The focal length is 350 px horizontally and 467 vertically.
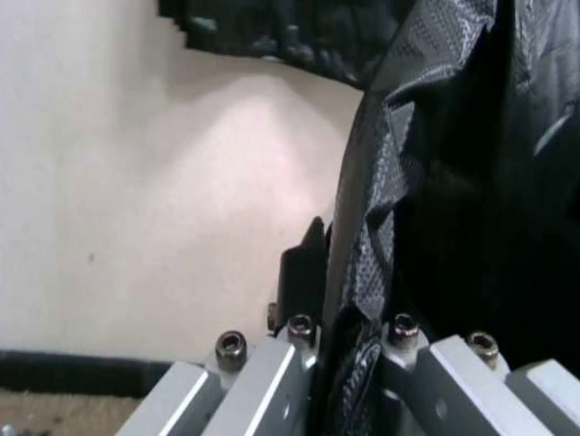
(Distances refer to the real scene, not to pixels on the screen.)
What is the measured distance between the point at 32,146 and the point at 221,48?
0.211 meters

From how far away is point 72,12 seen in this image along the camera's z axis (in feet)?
1.048

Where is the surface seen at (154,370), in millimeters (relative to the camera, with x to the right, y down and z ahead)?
(-185, 157, 484)

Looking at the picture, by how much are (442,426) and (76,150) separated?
15.25 inches

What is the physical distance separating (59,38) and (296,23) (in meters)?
0.213

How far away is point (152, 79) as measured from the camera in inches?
13.78

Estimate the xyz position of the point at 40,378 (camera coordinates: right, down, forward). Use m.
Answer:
(-0.321, 0.155, 0.455)

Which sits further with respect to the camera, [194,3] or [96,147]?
[96,147]

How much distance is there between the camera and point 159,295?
443 mm

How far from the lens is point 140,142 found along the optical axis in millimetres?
371

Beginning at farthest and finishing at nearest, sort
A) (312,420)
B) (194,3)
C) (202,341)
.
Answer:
(202,341) > (194,3) > (312,420)

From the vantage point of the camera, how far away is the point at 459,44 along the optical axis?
114 mm

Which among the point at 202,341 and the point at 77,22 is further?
the point at 202,341

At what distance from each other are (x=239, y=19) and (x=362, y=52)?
110 mm

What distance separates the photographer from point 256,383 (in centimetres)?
8.1

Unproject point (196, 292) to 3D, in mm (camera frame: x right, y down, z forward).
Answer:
(-118, 71, 451)

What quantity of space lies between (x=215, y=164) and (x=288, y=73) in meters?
0.108

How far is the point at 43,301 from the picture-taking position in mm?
422

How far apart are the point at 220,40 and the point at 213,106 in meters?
0.081

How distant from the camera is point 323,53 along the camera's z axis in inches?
12.75

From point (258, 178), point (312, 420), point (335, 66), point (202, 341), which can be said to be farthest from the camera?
point (202, 341)

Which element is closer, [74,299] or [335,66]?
[335,66]

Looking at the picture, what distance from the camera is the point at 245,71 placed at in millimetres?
361
